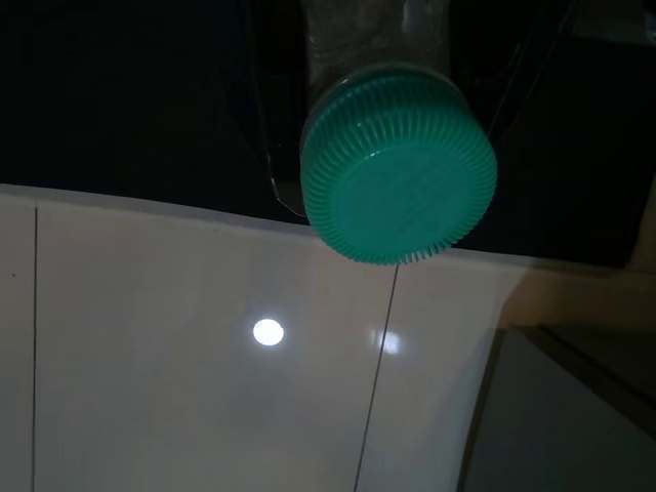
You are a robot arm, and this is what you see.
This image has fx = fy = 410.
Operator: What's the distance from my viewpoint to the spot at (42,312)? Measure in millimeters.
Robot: It's about 633 millimeters away.
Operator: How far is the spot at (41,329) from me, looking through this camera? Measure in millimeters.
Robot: Depth: 639 millimeters.
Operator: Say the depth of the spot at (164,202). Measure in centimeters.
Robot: Around 61.0 centimeters.
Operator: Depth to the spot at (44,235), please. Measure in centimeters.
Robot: Close to 60.8 centimeters.
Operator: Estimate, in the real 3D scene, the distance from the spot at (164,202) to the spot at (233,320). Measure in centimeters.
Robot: Straight line: 21.4 centimeters.
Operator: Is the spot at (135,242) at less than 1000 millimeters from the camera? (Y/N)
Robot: Y
